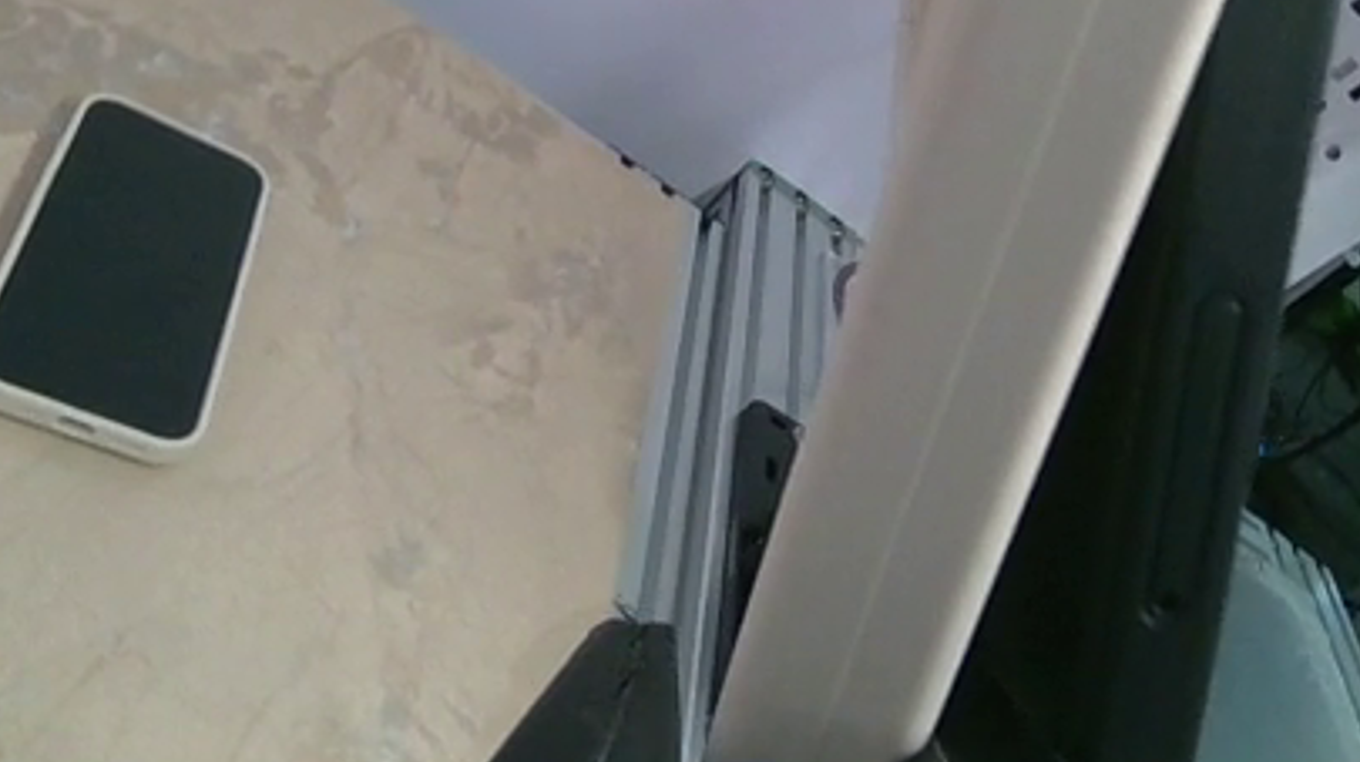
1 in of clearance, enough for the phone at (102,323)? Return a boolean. false
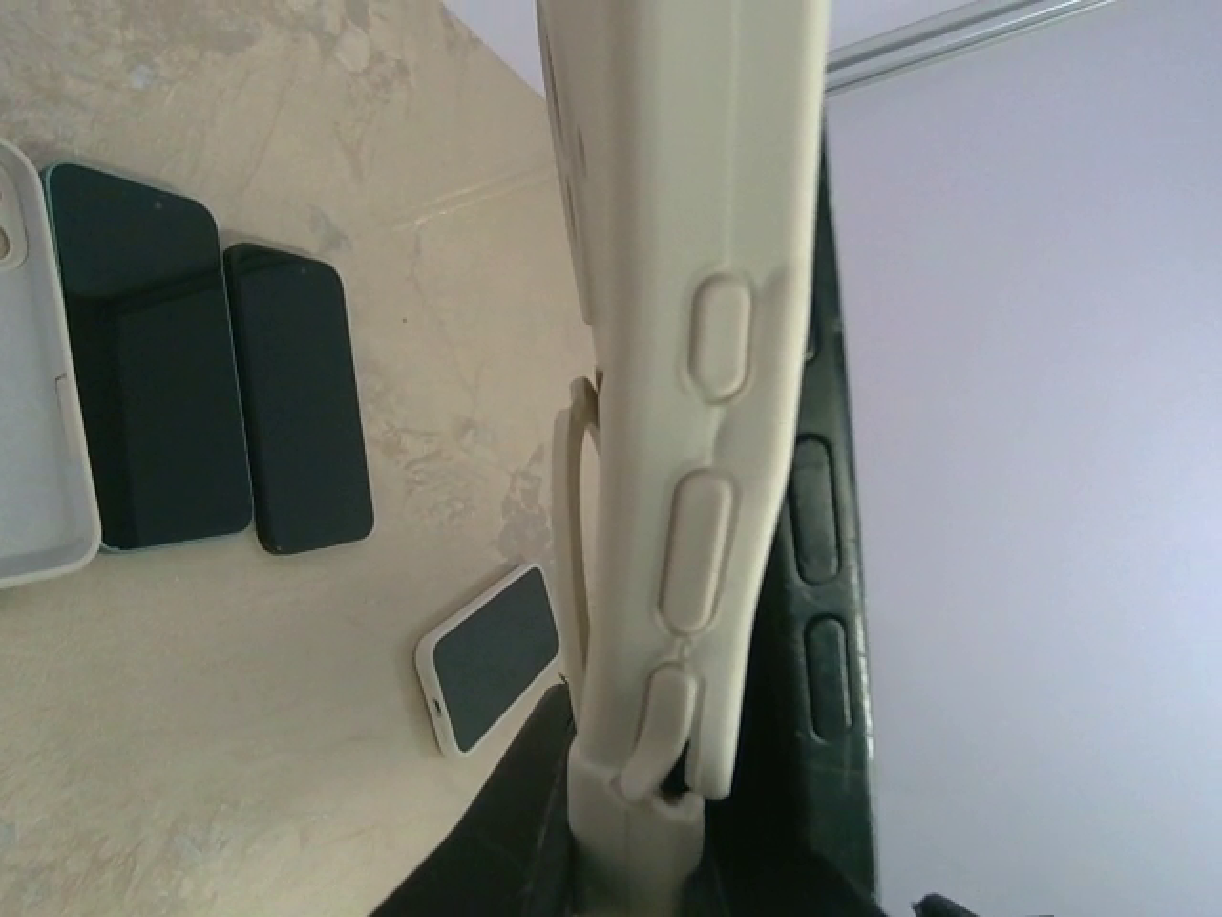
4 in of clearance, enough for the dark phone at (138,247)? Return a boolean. true
